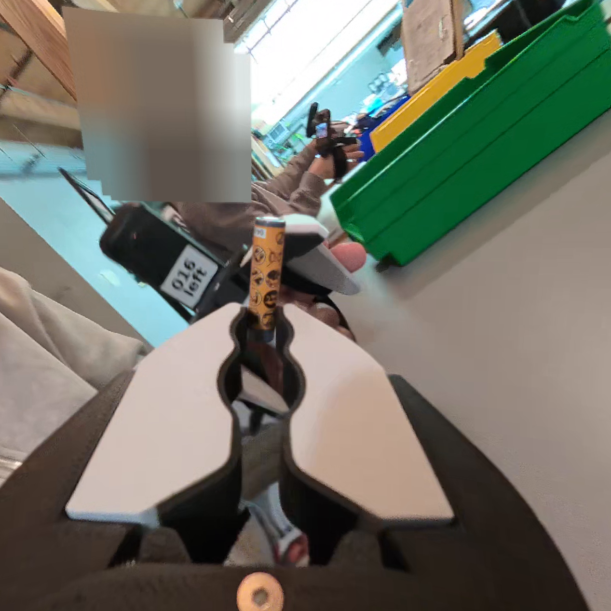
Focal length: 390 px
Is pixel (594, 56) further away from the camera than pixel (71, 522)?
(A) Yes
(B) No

A

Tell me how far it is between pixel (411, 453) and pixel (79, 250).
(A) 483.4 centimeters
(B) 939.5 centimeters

A

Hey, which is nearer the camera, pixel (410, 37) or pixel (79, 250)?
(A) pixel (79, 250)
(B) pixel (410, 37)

B

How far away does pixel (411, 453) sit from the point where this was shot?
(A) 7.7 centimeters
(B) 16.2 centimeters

A

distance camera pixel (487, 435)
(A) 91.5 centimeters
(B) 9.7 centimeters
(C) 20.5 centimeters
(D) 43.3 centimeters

C

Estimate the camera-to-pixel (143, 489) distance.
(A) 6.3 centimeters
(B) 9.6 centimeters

A

